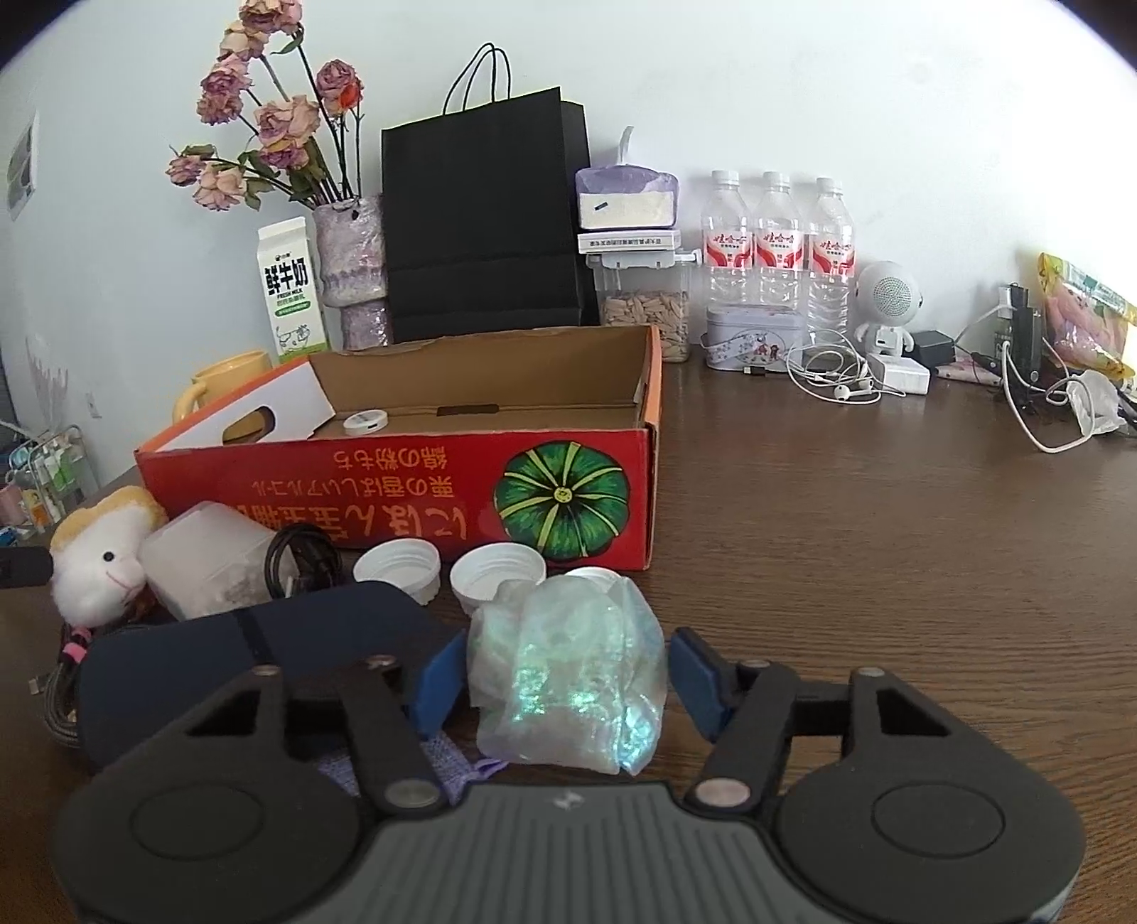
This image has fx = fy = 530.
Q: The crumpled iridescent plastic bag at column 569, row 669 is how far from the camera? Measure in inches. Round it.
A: 5 in
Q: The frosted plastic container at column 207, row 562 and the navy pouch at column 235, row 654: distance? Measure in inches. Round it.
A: 4 in
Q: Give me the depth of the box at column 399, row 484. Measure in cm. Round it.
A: 23 cm
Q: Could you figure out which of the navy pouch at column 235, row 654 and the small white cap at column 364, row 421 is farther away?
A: The small white cap
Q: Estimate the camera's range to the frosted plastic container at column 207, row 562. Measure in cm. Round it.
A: 20 cm
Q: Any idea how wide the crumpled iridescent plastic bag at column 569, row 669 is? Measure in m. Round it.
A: 0.05 m
